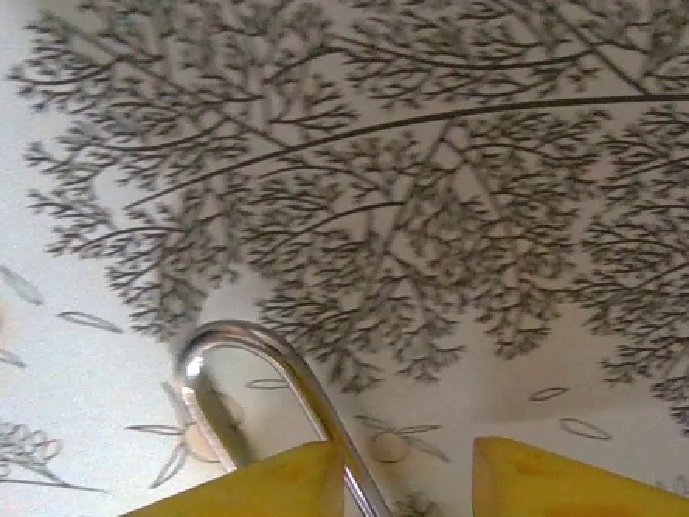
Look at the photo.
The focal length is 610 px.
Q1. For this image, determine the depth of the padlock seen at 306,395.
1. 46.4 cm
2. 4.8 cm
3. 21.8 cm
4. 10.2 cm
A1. 4

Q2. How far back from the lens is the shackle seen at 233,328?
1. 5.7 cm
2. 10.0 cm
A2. 2

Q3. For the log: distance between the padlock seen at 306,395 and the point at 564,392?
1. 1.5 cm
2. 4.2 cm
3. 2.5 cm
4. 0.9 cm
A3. 2

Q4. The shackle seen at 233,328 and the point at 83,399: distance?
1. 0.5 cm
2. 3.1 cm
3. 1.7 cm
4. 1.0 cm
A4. 2

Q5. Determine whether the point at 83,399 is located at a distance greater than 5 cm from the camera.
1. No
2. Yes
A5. 2

